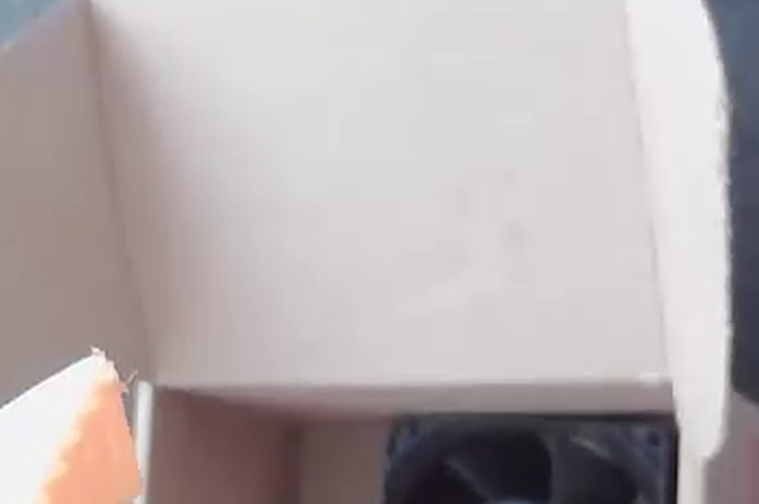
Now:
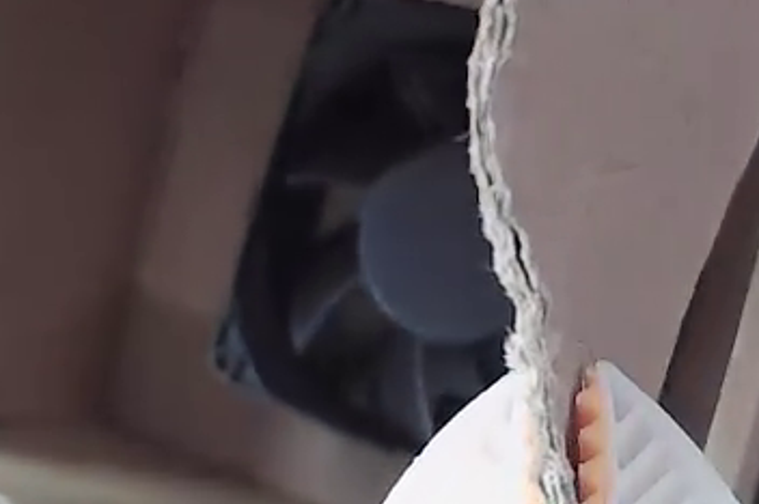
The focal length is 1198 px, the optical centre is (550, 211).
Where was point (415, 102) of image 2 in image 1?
[467, 483]
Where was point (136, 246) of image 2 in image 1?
out of view
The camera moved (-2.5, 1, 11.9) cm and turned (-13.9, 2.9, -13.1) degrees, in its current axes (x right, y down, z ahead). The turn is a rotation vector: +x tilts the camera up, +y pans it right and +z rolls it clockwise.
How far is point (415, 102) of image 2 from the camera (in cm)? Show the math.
Same point in image 1: (467, 483)
Lens distortion: too large to triangulate
Depth by eye ≈ 25.9 cm
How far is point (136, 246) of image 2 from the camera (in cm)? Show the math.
Same point in image 1: out of view, so can't triangulate
Depth by eye ≈ 29.6 cm
